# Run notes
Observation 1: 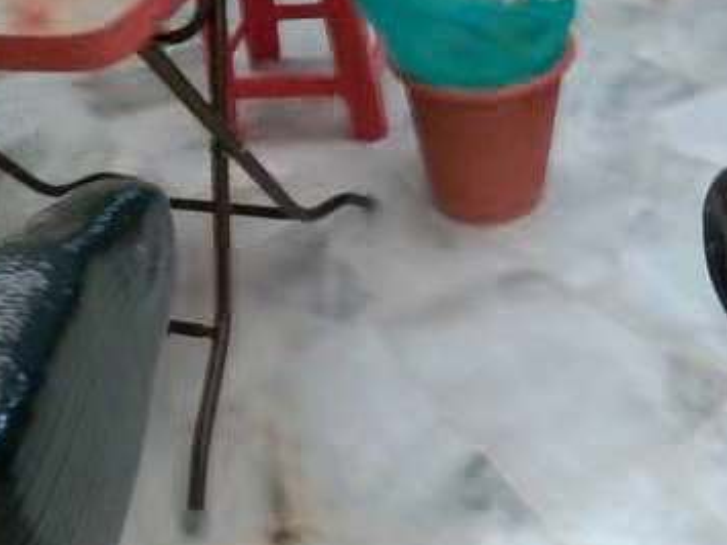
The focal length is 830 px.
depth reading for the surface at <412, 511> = 38 inches.
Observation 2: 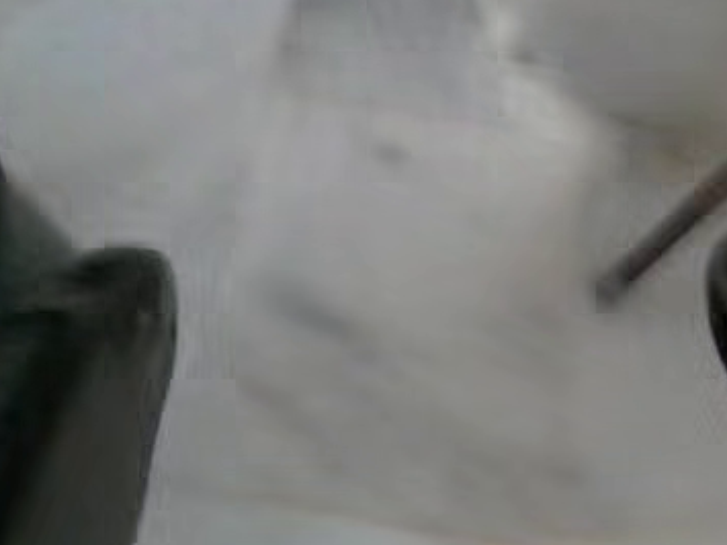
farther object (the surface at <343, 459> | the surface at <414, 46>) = The surface at <414, 46>.
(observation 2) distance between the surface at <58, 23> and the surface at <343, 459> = 21 inches.
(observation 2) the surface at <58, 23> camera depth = 34 inches.
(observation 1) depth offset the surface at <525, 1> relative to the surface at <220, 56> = 11 inches.
